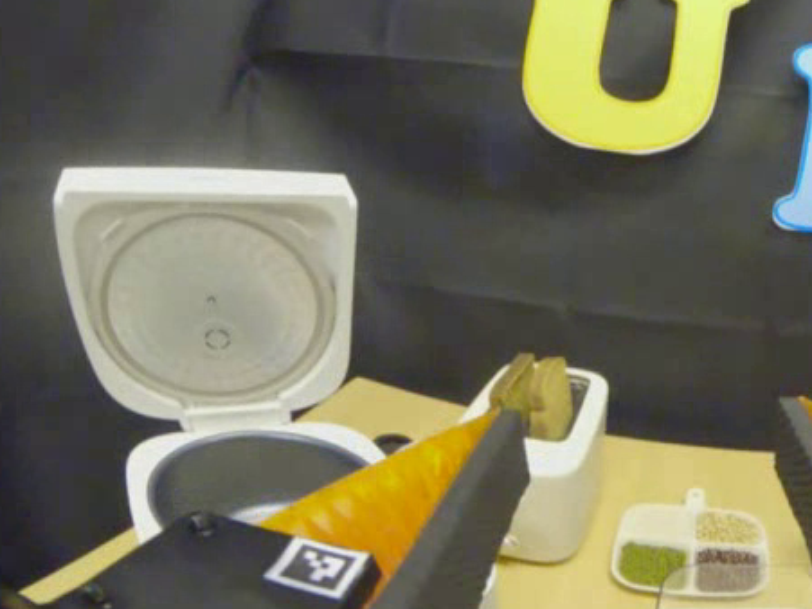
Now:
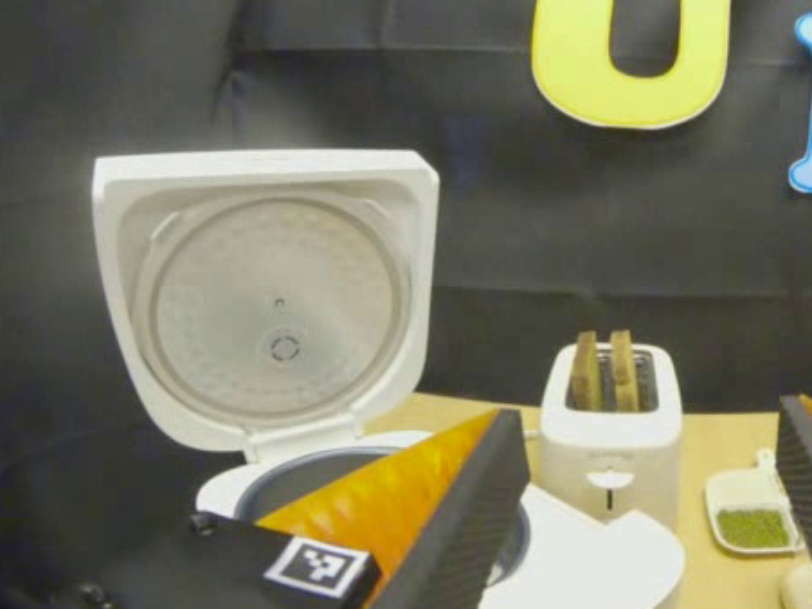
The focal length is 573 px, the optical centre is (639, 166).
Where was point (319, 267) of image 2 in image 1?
[247, 274]
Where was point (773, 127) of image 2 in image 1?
[764, 159]
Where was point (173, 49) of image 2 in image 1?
[191, 48]
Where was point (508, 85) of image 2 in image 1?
[500, 100]
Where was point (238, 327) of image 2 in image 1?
[176, 317]
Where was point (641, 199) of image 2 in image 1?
[620, 222]
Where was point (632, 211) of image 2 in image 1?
[610, 234]
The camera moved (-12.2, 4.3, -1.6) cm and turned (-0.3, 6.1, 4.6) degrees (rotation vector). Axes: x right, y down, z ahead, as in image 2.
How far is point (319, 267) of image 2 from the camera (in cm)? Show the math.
Same point in image 1: (247, 274)
Lens distortion: too large to triangulate
Estimated depth ≈ 36.7 cm
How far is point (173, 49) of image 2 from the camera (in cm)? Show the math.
Same point in image 1: (191, 48)
Lens distortion: too large to triangulate
Estimated depth ≈ 68.2 cm
